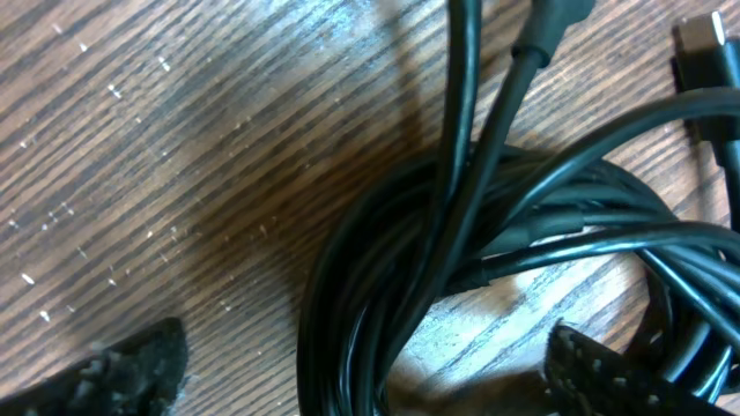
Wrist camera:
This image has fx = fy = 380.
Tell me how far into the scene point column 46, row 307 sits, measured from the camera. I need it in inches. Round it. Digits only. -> 4
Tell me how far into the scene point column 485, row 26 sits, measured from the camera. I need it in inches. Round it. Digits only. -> 3
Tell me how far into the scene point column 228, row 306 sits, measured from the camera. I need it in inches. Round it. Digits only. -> 4
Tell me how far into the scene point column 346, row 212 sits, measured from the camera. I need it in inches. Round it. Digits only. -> 4
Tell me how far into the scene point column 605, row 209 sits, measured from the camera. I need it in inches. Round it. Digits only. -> 3
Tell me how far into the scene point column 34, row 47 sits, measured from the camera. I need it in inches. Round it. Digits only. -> 3
